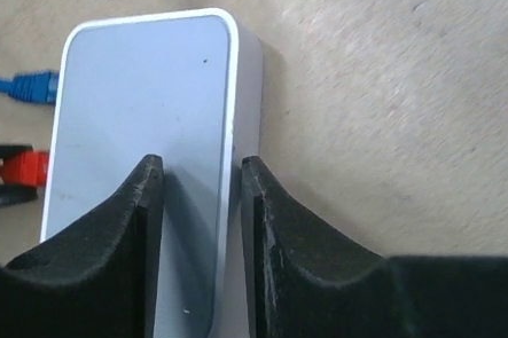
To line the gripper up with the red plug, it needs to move 6.8 cm to the left.
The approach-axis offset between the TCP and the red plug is 3.3 cm.
